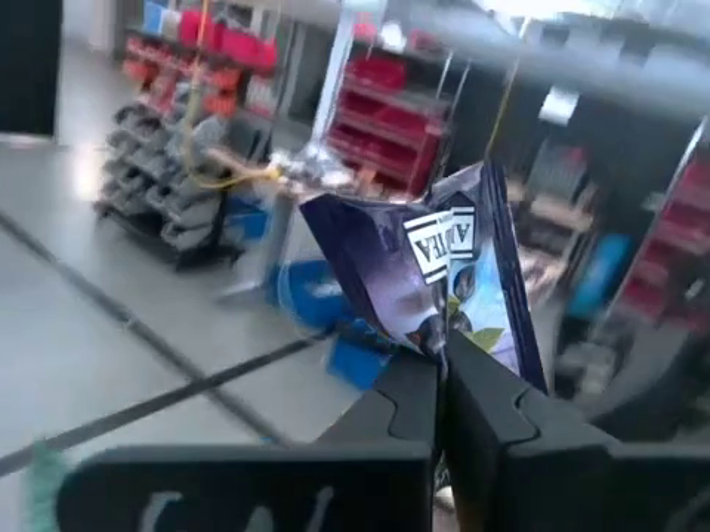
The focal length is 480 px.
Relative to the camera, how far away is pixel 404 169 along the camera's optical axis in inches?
182.83

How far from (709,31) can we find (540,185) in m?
1.69

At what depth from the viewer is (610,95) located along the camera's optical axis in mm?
3920

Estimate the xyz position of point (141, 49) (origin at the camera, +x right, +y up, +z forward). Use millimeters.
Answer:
(-1223, 1249, 2855)

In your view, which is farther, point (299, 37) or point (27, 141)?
point (299, 37)

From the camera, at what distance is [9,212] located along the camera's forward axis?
9.947 feet

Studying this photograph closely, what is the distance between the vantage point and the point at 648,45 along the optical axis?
3731 millimetres

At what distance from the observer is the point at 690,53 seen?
355.1 cm

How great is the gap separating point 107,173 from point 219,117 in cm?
102.2

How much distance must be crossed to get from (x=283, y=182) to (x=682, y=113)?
3.34 meters

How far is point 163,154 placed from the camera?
2800mm

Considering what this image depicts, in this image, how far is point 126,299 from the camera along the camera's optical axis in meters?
2.48

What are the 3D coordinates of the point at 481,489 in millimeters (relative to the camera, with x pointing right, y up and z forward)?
(19, -33, 69)

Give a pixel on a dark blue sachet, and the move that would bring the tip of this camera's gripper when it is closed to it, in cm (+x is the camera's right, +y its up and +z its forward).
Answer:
[437, 274], offset (-0.2, 1.8, -0.8)

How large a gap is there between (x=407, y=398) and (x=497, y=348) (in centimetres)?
4.6

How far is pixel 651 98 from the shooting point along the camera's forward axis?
3.74 metres

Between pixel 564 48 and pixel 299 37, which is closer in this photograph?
pixel 564 48

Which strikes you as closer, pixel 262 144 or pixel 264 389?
pixel 264 389
